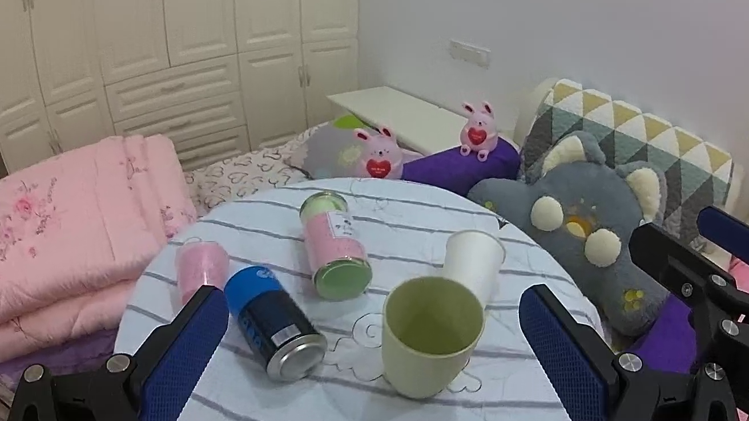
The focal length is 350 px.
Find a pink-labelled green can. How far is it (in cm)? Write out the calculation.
Pixel: (339, 265)
Edges: (307, 254), (357, 238)
Span in the image = sqrt((357 - 307)^2 + (254 - 238)^2) = 52 px
Physical span ≈ 5.8 cm
Distance from the camera = focal length * physical span / span in the image = 350 * 5.8 / 52 = 39.0 cm
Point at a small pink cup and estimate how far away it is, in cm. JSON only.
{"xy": [202, 263], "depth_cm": 34.6}
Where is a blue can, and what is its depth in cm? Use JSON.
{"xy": [279, 332], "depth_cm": 27.6}
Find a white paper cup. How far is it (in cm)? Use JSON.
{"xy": [475, 255], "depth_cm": 35.8}
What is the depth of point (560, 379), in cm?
7.5
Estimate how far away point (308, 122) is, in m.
2.22
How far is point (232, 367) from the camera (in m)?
0.30
